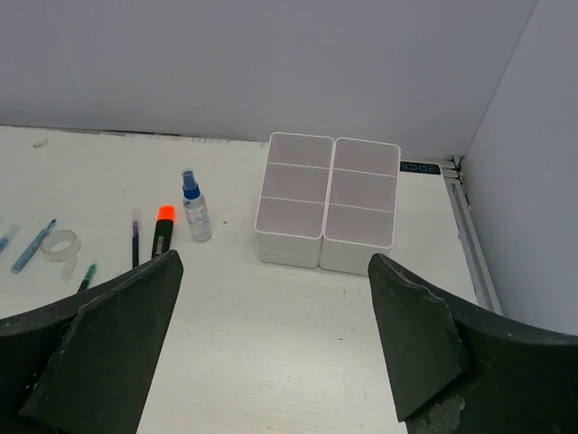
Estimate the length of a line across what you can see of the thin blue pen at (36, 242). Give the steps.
True size ≈ 10.3 cm
Edges: (13, 272), (55, 220)
Size in the image = √((55 - 13)² + (272 - 220)²) = 67 px
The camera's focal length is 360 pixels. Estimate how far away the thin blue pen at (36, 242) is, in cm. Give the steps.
Distance = focal length · true size / size in the image = 360 · 10.3 / 67 = 55.3 cm
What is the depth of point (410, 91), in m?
0.658
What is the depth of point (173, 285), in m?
0.143
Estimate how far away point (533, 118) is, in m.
0.512
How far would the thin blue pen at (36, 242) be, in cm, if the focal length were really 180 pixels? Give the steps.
Distance = focal length · true size / size in the image = 180 · 10.3 / 67 = 27.7 cm
